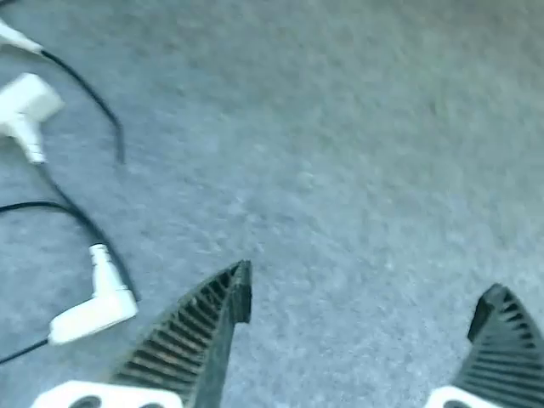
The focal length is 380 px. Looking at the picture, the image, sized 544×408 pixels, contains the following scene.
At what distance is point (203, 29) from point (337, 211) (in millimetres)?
185

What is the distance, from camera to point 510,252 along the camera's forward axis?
0.290 meters

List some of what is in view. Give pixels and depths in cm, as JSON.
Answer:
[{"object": "angled plug", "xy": [92, 307], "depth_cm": 26.8}]

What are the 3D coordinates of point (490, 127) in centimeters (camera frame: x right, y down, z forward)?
(16.4, -6.1, 30.2)

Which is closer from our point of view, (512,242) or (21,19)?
(512,242)

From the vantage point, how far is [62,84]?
12.28 inches

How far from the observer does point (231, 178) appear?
0.300 m

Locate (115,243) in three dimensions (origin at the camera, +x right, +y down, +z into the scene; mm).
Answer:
(-127, 30, 295)

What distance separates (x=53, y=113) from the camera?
0.309 meters

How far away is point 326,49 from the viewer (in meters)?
0.312

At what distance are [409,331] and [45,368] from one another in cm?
27.2

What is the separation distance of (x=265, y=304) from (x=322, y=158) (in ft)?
0.396

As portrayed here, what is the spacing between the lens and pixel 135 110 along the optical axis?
0.308m

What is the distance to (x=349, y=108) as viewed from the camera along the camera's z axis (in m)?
0.306

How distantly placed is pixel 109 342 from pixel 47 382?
0.055 m

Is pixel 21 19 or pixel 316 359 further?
pixel 21 19

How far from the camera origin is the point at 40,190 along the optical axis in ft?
0.987
